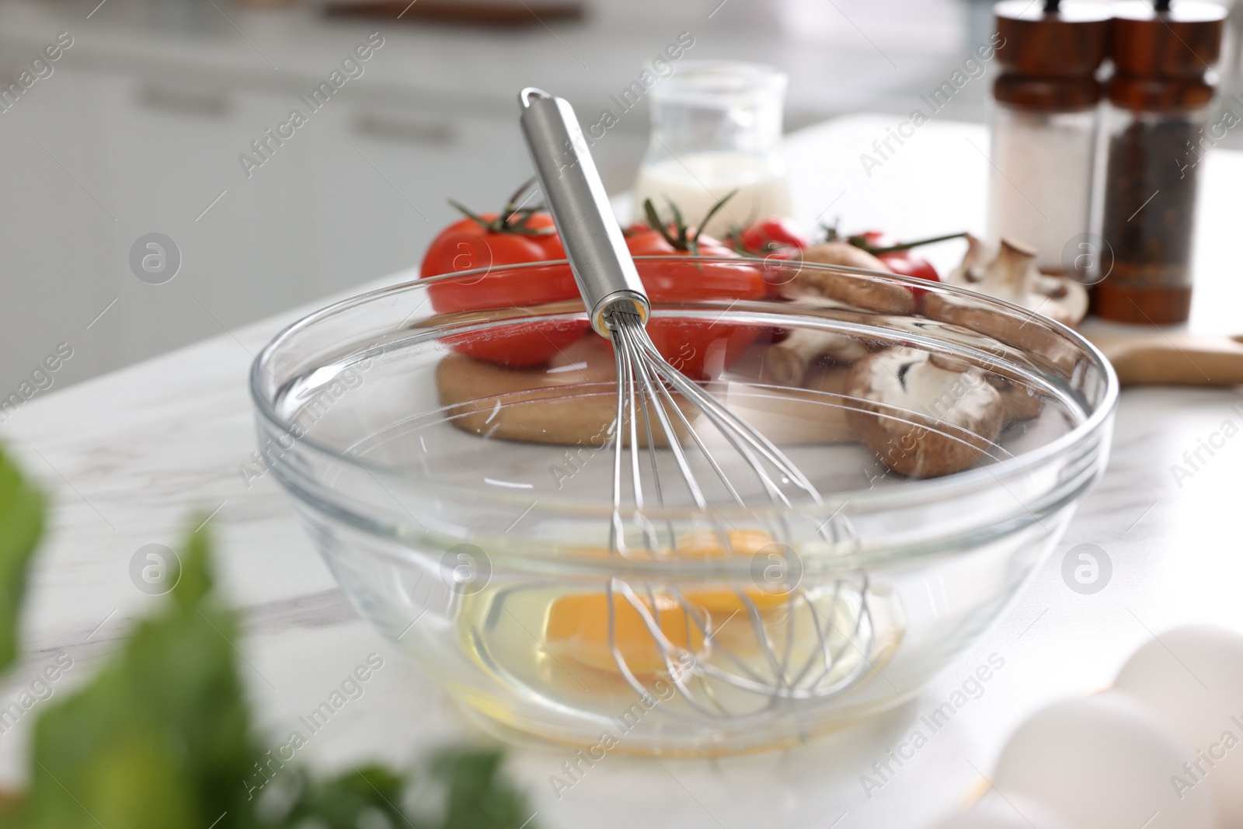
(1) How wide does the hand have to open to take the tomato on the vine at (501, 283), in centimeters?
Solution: The tomato on the vine at (501, 283) measures 6 cm across.
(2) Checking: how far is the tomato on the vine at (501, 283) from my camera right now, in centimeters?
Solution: The tomato on the vine at (501, 283) lies at roughly 59 cm from the camera.
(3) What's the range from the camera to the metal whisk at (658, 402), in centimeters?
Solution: The metal whisk at (658, 402) lies at roughly 53 cm from the camera.
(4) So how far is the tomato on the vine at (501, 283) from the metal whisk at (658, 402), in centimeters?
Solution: The metal whisk at (658, 402) lies at a distance from the tomato on the vine at (501, 283) of about 8 cm.
